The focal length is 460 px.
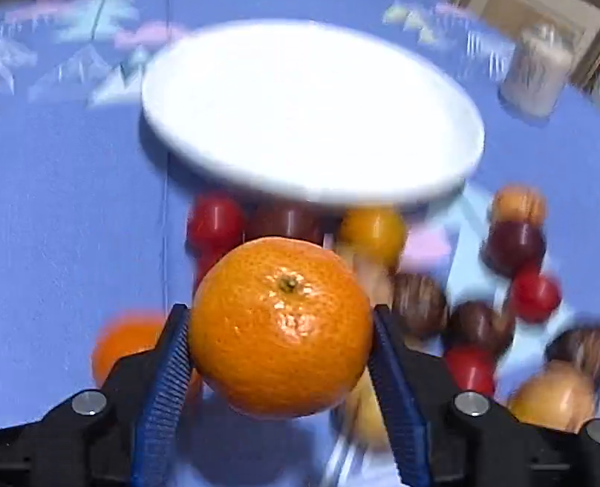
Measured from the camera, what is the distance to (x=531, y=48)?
1.252 feet

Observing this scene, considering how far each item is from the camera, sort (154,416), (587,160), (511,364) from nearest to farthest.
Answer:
(154,416) < (511,364) < (587,160)

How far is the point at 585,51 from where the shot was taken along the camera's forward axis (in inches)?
40.28

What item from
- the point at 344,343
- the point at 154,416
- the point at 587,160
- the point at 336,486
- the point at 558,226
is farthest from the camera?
the point at 587,160

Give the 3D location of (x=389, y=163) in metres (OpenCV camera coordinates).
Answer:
(0.063, -0.055, 0.314)

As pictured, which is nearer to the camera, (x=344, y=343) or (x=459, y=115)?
(x=344, y=343)

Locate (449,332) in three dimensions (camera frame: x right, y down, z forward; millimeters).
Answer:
(73, 45, 214)

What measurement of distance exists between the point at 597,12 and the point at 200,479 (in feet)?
4.614

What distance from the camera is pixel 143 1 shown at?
0.487 meters

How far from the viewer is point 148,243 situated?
0.242 meters

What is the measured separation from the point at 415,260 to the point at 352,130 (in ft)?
0.410

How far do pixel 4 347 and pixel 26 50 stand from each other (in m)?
0.353

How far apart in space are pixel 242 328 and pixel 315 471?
10.7 centimetres

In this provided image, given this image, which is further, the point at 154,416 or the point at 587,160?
the point at 587,160

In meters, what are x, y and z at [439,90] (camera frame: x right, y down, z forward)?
(0.123, -0.130, 0.367)

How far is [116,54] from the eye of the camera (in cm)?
38.9

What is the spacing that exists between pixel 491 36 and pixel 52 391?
0.669 m

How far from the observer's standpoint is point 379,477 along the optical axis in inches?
6.84

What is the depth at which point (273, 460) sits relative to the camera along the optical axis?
0.174 m

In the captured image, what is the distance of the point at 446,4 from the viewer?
24.80 inches

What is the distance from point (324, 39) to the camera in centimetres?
40.5

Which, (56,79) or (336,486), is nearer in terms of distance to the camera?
(336,486)

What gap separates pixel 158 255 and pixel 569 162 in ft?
1.204
